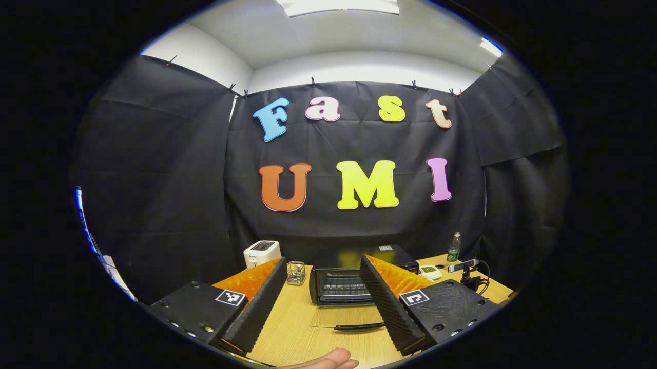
Query: Camera-to-point 333,269 range? Roughly is fine.
Result: 40cm
Query: Camera-to-point 217,248 range? Roughly is fine.
Result: 73cm
Query: Camera-to-point 446,181 range? Roughly is fine.
Result: 77cm
Query: Camera-to-point 276,214 range? Roughly is fine.
Result: 86cm
